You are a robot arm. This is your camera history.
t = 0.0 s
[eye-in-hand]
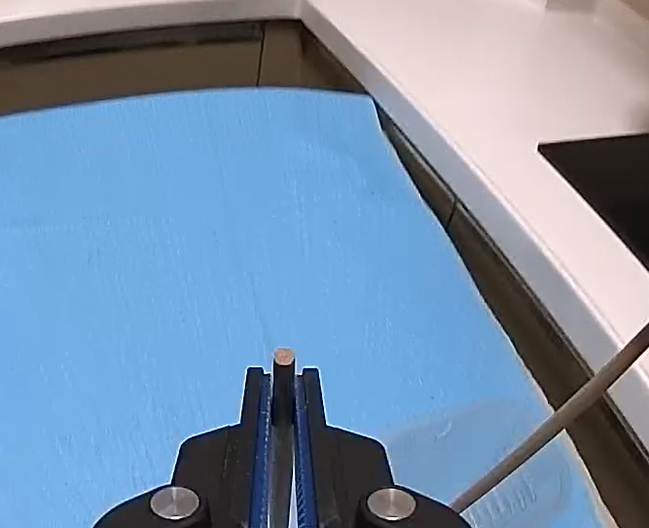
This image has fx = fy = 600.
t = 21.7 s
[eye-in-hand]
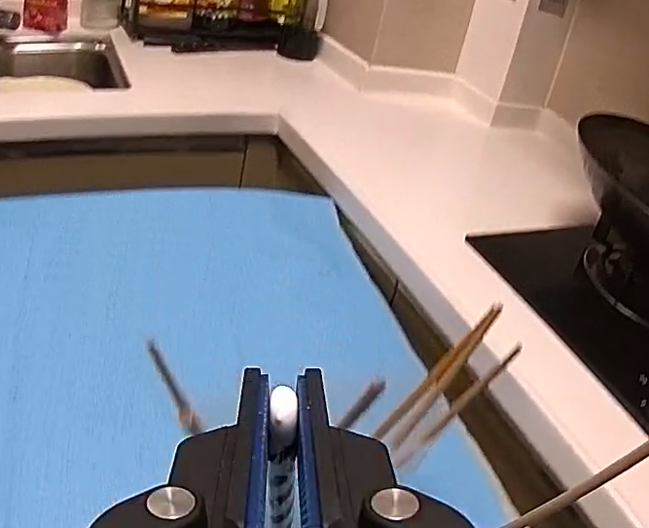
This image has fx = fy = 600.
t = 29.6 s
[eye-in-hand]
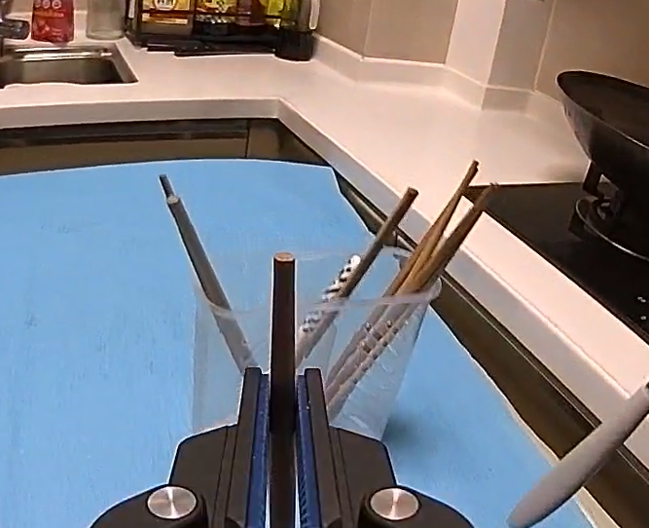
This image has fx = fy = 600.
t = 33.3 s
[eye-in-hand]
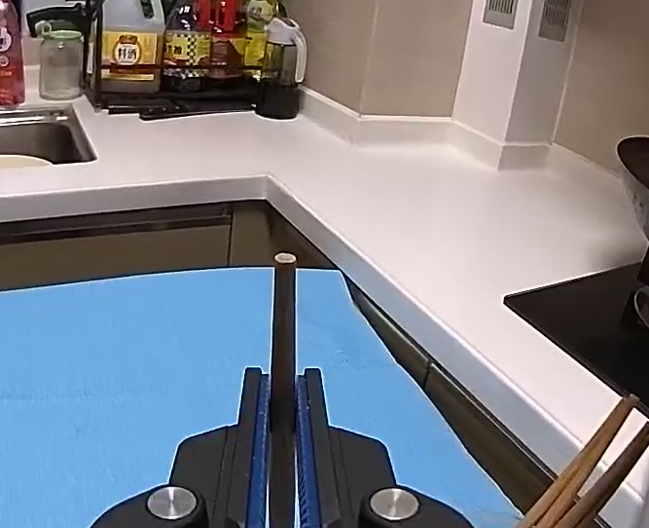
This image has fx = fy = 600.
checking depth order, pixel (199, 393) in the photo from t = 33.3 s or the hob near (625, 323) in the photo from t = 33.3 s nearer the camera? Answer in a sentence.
Pixel (199, 393) in the photo from t = 33.3 s is in front.

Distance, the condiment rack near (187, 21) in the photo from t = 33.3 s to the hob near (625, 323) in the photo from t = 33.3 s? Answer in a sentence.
My estimate is 95.4 centimetres.

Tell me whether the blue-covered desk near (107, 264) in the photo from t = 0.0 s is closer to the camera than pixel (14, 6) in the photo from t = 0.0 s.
yep

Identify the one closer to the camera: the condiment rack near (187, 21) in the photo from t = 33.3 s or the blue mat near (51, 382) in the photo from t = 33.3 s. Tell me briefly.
Looks like the blue mat.

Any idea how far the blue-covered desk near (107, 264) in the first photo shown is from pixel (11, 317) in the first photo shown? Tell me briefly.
Around 8.8 centimetres.

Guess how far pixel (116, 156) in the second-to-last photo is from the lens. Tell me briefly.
94.4 centimetres or so.

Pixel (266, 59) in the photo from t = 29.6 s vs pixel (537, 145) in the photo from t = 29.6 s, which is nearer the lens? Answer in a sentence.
That's pixel (537, 145) in the photo from t = 29.6 s.

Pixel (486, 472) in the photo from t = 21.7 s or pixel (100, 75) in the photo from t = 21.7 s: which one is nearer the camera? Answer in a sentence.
Pixel (486, 472) in the photo from t = 21.7 s is the nearer one.

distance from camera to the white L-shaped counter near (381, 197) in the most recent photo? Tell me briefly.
Estimated at 85.9 centimetres.

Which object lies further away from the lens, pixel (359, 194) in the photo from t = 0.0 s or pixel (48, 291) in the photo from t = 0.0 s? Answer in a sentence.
Pixel (359, 194) in the photo from t = 0.0 s is further.

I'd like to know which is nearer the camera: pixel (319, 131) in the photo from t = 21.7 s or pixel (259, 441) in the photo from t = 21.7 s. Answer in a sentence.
Pixel (259, 441) in the photo from t = 21.7 s is the nearer one.

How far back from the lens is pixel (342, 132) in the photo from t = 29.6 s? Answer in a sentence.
The camera is 91.3 centimetres from pixel (342, 132) in the photo from t = 29.6 s.

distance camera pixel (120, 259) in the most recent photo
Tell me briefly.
81.0 centimetres.

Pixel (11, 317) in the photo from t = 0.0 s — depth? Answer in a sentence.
It's roughly 39.7 centimetres from the lens.

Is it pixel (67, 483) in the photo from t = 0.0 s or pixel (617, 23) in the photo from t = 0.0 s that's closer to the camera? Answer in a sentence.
It looks like pixel (67, 483) in the photo from t = 0.0 s is nearer.

